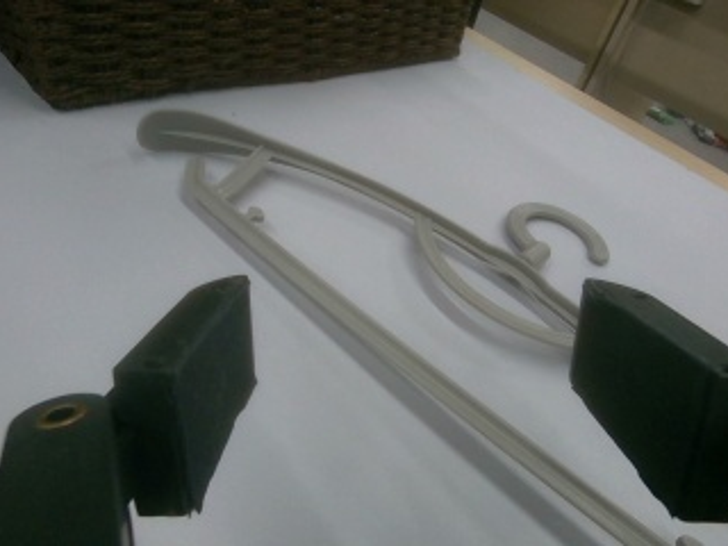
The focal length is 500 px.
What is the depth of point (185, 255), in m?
0.24
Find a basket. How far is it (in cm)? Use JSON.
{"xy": [98, 51], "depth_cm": 29.7}
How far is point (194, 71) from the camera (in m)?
0.34
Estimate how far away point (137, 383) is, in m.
0.06
